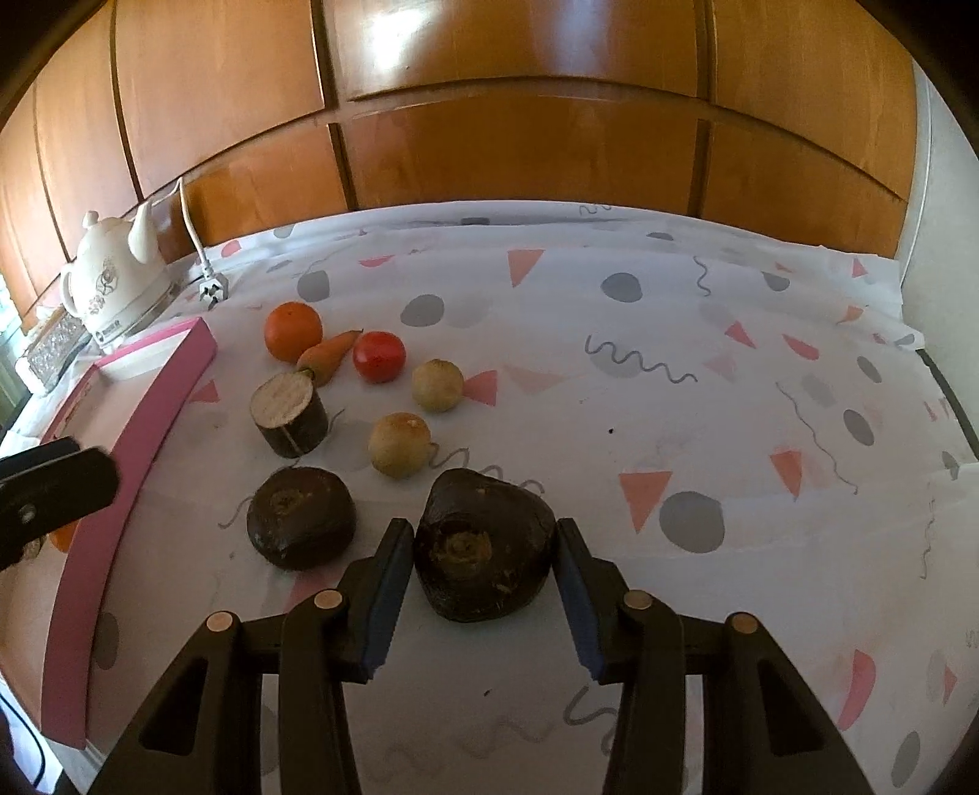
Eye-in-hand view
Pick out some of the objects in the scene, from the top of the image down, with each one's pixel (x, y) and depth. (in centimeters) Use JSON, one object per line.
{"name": "white power plug", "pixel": [213, 288], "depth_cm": 30.0}
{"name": "red tomato", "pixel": [379, 357], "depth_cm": 18.9}
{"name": "orange carrot", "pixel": [322, 360], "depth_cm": 19.7}
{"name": "small beige potato", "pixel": [437, 384], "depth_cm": 17.1}
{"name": "cut eggplant piece", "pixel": [287, 410], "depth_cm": 15.6}
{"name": "small beige potato", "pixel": [399, 445], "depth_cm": 14.8}

